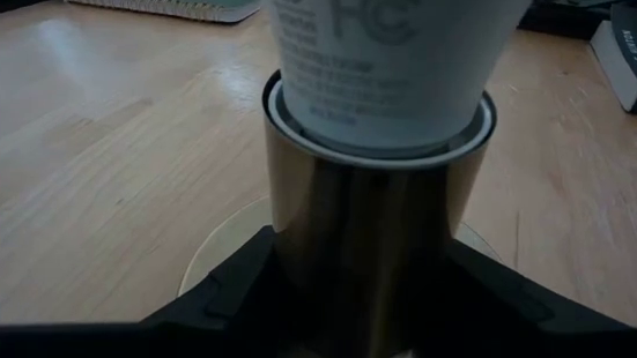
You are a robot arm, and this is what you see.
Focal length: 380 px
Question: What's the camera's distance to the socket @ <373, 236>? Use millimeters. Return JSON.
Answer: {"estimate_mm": 64}

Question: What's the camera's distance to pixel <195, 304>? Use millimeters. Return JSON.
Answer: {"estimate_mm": 64}

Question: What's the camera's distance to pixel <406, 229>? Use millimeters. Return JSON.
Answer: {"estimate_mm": 63}

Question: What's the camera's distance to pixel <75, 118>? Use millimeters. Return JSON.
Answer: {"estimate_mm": 192}

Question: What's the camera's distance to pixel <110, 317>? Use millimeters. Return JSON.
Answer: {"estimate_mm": 113}

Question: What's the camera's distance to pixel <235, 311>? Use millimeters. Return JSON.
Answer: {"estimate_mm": 61}

